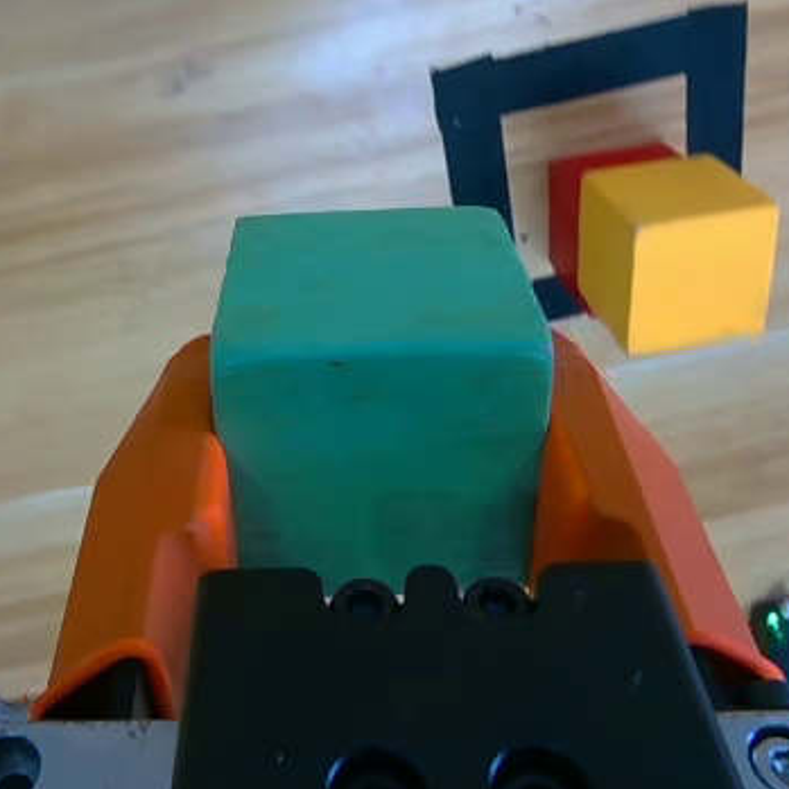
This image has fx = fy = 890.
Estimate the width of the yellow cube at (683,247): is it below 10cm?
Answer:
Yes.
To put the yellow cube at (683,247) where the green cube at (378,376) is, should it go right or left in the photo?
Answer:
left
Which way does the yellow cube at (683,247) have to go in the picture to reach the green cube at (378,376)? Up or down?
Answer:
down
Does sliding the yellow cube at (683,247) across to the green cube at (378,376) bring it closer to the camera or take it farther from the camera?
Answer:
closer
